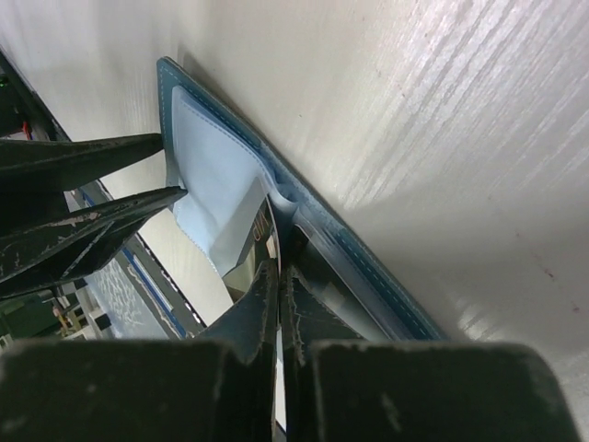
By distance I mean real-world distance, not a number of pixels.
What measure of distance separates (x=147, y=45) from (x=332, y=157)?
11.5 centimetres

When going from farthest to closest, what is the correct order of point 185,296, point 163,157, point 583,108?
1. point 185,296
2. point 163,157
3. point 583,108

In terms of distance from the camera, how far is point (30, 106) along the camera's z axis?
41.5cm

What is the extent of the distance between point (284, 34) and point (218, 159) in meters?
0.064

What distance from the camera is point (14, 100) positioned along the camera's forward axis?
43.1cm

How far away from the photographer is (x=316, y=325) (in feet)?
0.278

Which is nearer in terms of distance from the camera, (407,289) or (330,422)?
(330,422)

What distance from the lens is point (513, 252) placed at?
9.1 centimetres

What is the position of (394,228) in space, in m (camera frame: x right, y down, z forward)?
(0.029, 0.002, 0.115)

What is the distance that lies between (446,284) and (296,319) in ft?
0.152

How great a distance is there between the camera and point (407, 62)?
3.56 inches

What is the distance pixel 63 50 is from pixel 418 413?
0.328 meters

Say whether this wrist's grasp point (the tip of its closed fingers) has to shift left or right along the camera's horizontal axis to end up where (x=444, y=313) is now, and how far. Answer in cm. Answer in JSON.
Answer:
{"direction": "right", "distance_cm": 4.8}

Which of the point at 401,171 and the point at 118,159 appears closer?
the point at 401,171

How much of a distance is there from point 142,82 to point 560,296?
196 millimetres

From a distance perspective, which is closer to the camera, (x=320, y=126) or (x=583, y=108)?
(x=583, y=108)

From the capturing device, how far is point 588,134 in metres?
0.071

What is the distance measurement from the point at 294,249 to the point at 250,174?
0.108ft

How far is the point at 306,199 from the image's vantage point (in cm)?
13.6

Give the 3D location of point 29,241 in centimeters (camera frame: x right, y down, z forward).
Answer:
(-11.1, 0.9, 16.3)

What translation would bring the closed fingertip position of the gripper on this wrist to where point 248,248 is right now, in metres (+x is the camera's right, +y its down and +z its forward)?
(-0.015, -0.005, 0.024)

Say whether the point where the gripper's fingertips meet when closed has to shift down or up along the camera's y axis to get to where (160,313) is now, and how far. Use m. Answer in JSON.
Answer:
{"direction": "down", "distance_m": 0.071}

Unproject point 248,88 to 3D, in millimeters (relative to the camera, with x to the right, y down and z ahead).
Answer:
(-16, -46, 138)

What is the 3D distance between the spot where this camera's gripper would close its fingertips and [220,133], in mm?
56

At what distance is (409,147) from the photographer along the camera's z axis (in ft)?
0.327

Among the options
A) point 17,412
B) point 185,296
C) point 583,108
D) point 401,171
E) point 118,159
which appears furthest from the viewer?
point 185,296

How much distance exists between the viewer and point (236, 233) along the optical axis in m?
0.178
